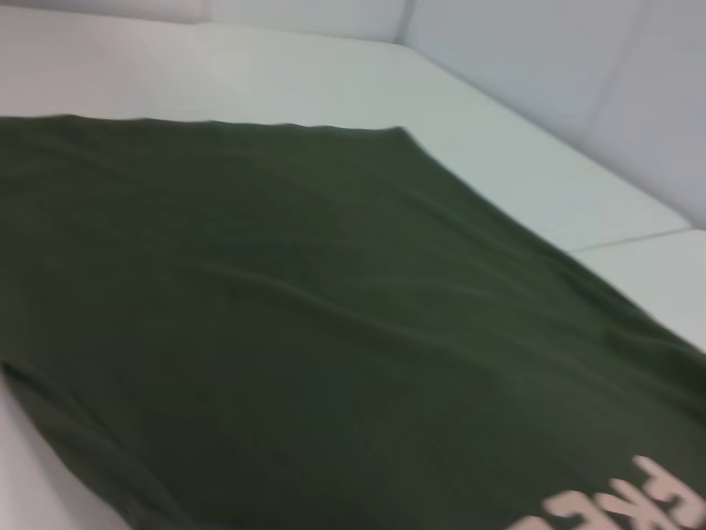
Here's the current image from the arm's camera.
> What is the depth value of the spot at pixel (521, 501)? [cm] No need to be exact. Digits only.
37
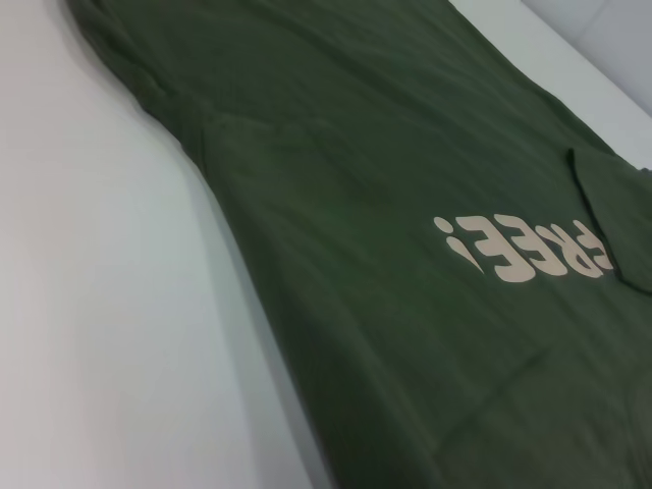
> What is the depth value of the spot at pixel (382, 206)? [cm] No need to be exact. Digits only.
35
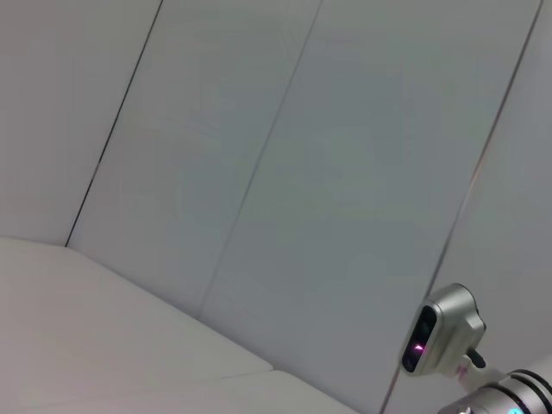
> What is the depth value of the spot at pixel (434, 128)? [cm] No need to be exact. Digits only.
87
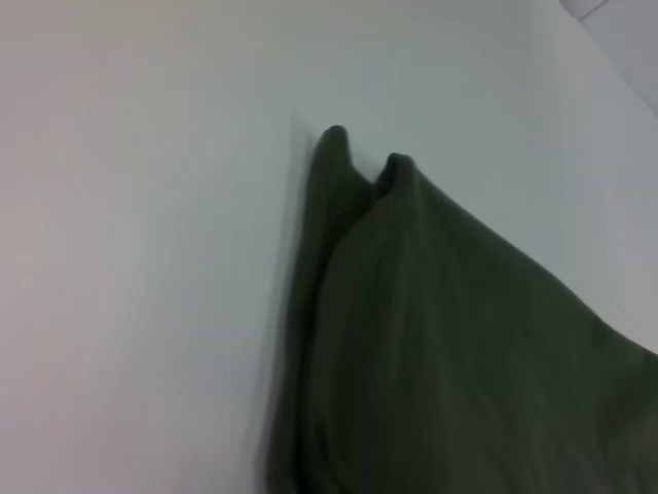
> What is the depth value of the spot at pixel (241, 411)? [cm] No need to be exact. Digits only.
21
